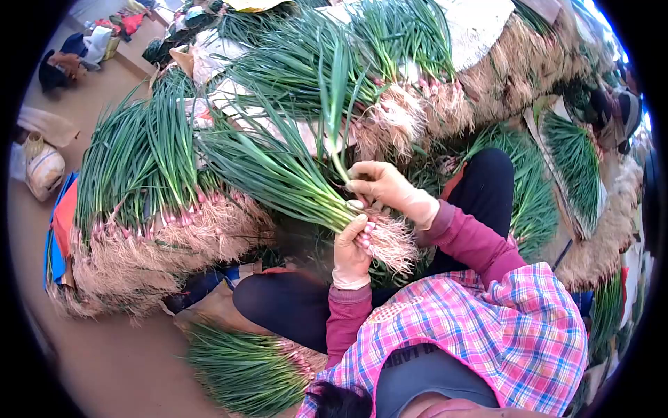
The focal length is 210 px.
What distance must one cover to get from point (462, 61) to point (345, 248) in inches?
24.77

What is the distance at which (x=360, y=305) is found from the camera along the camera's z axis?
0.36m

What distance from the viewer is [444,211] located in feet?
1.08

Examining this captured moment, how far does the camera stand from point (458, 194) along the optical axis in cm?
45.8

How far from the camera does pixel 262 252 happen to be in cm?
72.3

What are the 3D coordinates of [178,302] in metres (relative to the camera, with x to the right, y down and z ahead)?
(-0.673, 0.430, 0.663)

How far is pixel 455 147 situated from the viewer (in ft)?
2.47

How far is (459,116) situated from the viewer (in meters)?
0.51

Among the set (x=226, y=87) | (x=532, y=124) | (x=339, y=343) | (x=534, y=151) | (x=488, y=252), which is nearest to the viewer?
(x=488, y=252)

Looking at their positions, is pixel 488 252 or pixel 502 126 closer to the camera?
pixel 488 252

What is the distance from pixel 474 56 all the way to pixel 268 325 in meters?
0.90

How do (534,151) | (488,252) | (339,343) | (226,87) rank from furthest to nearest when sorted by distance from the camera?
(534,151) > (226,87) > (339,343) > (488,252)

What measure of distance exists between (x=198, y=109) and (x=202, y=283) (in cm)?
61.1

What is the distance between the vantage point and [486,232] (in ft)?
1.04

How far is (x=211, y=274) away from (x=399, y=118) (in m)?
0.74

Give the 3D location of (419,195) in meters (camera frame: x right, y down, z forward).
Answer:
(0.141, -0.012, 0.336)

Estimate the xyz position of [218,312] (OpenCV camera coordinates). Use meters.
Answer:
(-0.454, 0.432, 0.673)

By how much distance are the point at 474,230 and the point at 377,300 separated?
476mm

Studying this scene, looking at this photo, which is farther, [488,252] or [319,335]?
[319,335]

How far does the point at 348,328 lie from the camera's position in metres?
0.36

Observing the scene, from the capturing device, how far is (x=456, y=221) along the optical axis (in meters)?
0.32

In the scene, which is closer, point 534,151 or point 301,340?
point 301,340

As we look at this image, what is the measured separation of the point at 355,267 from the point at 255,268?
472 millimetres
